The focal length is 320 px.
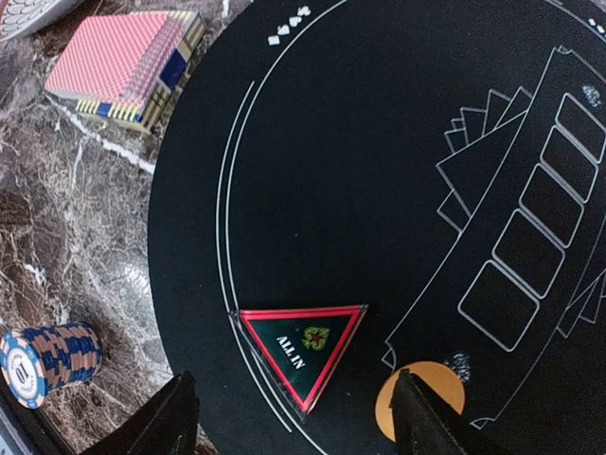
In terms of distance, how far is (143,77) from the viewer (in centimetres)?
16.4

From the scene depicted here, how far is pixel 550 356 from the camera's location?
138 millimetres

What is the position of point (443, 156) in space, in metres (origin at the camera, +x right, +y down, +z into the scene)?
(0.082, -0.039, 0.163)

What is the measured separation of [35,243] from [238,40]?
209mm

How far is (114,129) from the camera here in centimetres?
19.5

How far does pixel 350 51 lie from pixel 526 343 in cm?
20.2

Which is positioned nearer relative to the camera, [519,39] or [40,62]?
[519,39]

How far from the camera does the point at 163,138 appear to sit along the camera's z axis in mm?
186

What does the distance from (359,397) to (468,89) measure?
18.8 centimetres

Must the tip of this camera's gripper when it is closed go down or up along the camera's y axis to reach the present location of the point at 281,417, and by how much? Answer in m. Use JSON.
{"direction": "down", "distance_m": 0.049}

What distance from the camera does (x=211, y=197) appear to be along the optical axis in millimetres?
176

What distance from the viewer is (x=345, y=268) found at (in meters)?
0.161

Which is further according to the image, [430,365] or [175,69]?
[175,69]

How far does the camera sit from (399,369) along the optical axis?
150 mm

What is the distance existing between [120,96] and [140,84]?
1.4cm

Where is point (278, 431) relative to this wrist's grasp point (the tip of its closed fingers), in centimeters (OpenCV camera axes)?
(-0.9, 5.8, 5.9)

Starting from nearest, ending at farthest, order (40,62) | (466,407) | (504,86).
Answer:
(466,407) < (504,86) < (40,62)

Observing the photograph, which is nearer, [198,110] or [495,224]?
[495,224]

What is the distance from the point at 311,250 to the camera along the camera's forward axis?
0.165 meters

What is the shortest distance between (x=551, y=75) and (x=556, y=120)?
0.039m

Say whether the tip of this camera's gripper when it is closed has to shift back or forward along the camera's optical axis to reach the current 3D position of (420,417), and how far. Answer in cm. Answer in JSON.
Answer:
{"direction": "back", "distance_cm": 2.3}

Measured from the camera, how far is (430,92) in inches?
6.68

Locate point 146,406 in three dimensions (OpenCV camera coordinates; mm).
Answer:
(-38, 46, 70)

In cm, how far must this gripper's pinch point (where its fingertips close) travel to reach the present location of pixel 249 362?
7.3

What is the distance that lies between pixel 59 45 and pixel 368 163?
1.021 ft

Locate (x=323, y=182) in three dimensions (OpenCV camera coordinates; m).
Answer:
(0.015, -0.024, 0.169)

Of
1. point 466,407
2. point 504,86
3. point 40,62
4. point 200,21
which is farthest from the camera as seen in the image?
point 40,62
